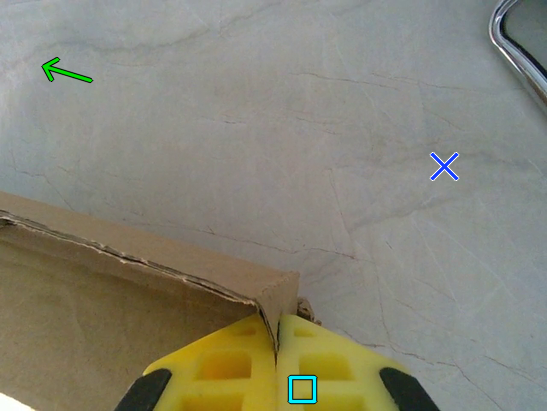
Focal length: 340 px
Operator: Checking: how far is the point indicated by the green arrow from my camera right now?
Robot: roughly 29.7cm
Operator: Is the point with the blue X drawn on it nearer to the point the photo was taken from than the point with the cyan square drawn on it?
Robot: no
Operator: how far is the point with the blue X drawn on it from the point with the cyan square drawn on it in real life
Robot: roughly 18.2cm
